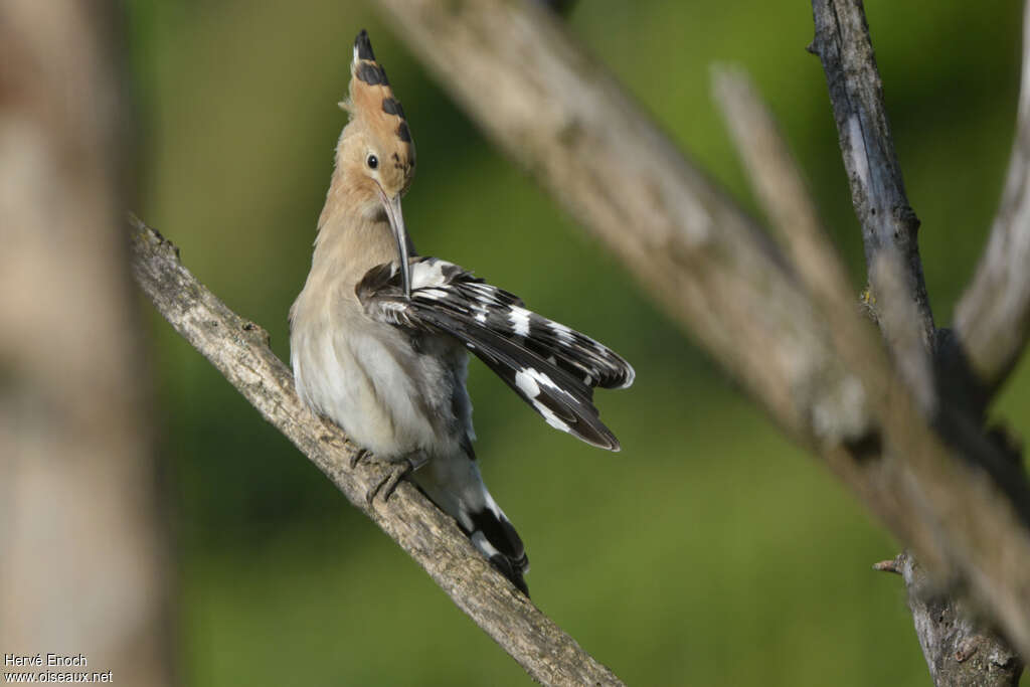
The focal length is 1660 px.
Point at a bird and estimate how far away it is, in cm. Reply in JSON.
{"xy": [425, 335], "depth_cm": 70.0}
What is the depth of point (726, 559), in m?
0.974
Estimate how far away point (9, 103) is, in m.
0.391
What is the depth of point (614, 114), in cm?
40.0
